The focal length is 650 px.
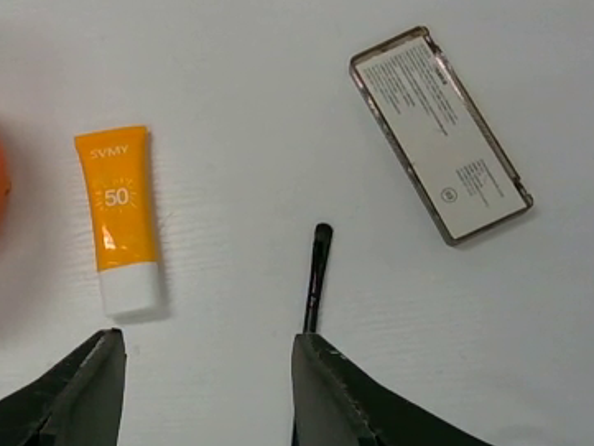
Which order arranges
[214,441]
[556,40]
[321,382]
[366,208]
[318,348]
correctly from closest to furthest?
[321,382] → [318,348] → [214,441] → [366,208] → [556,40]

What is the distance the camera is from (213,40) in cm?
42.0

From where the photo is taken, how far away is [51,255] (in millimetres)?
380

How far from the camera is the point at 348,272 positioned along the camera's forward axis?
38.1cm

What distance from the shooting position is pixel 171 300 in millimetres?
375

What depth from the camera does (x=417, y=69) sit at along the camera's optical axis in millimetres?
403

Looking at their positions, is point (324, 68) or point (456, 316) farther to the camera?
point (324, 68)

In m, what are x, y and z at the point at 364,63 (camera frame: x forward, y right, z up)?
(0.405, 0.039, 0.096)

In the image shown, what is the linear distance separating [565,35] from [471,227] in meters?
0.140

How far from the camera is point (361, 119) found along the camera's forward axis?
1.335 feet

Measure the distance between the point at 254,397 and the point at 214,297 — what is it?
0.202 feet

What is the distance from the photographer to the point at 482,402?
363 millimetres

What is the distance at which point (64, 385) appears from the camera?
4.04 inches

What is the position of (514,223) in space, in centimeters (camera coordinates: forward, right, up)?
(39.0, 12.2, -0.1)

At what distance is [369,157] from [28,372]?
240 mm

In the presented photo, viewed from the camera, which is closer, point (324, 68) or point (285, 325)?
point (285, 325)

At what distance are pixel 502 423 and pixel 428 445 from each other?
0.303 meters

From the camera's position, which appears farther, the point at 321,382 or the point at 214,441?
the point at 214,441

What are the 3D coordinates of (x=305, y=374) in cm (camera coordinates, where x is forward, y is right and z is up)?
(12.7, 0.1, -3.0)

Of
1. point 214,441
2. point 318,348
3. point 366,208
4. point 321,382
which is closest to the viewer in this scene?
point 321,382

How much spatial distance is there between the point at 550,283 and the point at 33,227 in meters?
0.304

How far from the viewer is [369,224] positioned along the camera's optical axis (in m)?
0.389

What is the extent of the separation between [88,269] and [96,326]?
0.117 ft
